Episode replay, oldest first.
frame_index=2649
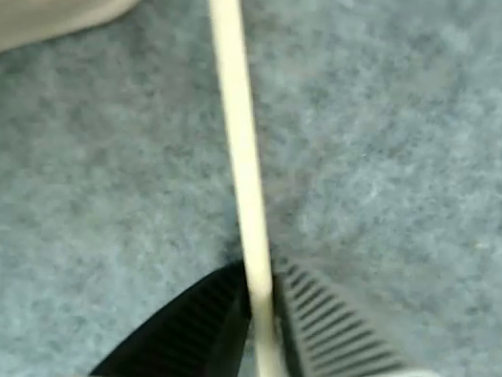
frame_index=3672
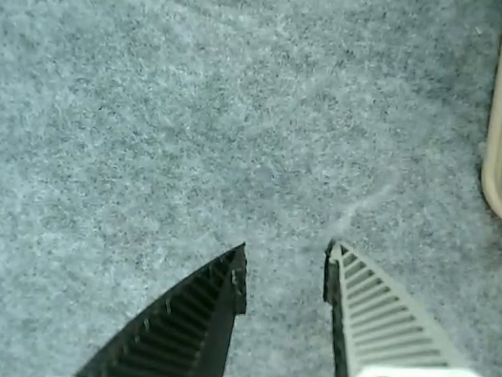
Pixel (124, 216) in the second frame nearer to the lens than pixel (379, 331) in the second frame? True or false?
False

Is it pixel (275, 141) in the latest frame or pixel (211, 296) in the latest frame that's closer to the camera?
Pixel (211, 296) in the latest frame

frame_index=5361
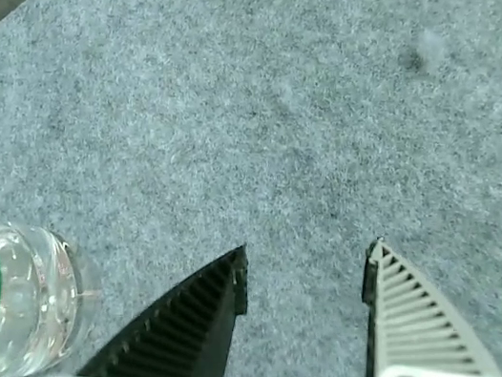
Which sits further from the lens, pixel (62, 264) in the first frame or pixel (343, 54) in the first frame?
Pixel (62, 264) in the first frame

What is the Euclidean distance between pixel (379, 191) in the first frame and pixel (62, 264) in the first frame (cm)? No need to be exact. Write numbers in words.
Eight centimetres

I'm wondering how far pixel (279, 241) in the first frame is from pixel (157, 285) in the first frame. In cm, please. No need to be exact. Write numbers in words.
Three centimetres

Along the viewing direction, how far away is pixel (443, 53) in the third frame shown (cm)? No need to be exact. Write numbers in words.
Nineteen centimetres

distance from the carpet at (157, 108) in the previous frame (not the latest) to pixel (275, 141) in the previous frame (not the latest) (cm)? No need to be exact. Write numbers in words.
Four centimetres

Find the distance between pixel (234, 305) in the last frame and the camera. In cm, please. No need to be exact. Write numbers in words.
Twelve centimetres

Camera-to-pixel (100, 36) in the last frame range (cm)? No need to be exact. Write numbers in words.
Twenty-four centimetres

